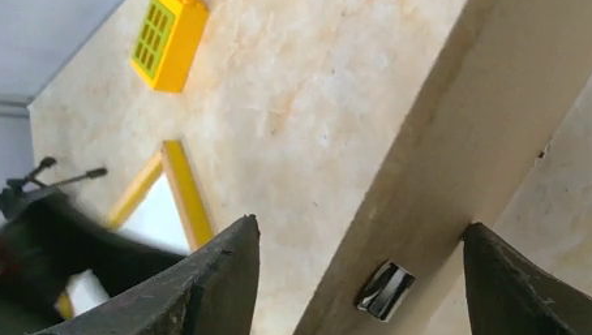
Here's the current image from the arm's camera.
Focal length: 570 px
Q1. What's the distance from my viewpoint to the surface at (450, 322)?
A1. 37.5 cm

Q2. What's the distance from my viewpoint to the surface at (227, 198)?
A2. 56.6 cm

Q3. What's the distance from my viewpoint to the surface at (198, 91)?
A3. 60.9 cm

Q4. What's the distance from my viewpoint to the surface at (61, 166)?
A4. 86.2 cm

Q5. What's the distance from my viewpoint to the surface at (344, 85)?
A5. 45.3 cm

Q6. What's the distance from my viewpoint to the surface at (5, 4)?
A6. 75.8 cm

